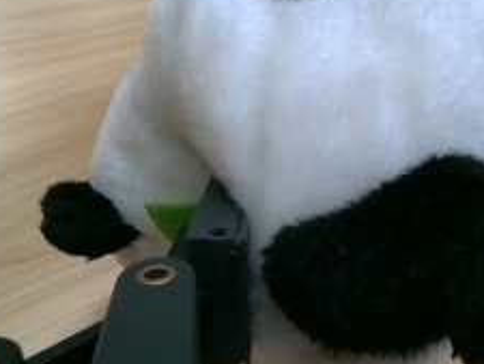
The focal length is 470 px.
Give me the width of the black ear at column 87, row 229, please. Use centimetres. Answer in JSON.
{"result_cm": 2.4}
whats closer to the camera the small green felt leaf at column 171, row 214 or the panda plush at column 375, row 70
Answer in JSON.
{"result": "panda plush"}
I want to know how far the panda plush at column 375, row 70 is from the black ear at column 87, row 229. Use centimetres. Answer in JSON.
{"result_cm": 8.2}
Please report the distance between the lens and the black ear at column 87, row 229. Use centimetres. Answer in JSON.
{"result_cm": 12.1}
